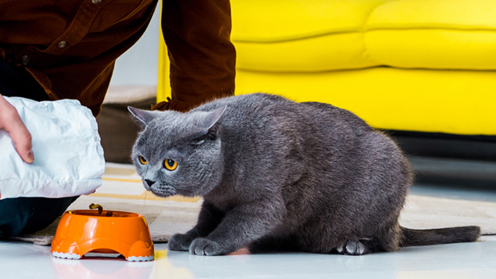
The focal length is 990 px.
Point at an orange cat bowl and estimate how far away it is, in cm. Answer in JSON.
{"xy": [102, 235], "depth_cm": 144.1}
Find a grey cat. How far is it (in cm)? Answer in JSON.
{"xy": [281, 177], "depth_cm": 153.0}
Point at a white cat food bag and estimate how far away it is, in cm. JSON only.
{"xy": [51, 151], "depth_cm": 138.8}
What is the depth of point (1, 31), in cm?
166.7
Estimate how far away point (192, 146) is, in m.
1.507
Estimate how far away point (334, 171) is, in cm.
158.5
